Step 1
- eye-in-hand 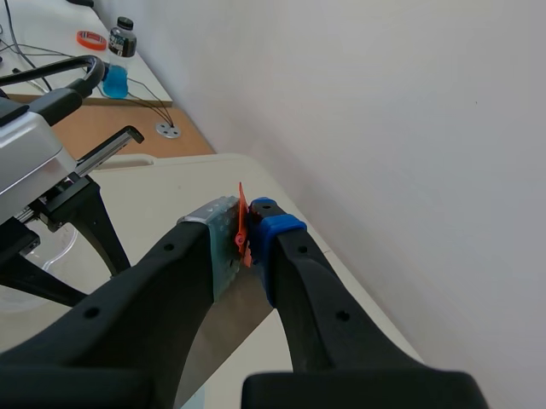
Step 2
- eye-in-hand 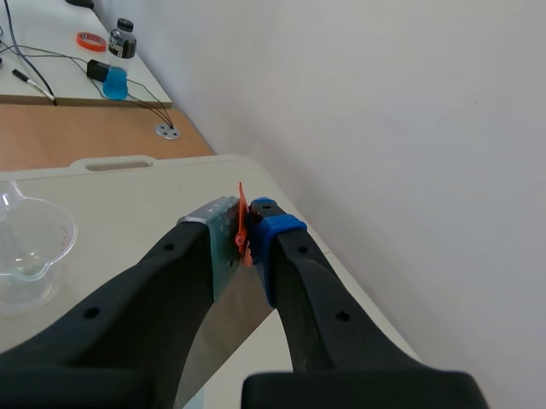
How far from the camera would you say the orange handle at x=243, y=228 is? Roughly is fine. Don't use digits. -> Thirteen centimetres
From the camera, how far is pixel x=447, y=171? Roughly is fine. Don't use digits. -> Fifty-seven centimetres
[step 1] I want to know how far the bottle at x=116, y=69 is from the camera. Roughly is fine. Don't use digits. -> Ninety-four centimetres
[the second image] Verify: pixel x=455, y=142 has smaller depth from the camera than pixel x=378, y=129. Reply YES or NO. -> YES
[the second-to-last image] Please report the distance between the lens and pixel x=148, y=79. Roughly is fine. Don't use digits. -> One hundred thirteen centimetres
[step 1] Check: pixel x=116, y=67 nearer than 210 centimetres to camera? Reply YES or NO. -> YES
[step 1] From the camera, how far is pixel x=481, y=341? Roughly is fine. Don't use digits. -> Fifty-seven centimetres
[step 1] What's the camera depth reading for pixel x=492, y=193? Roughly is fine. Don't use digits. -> Fifty-three centimetres
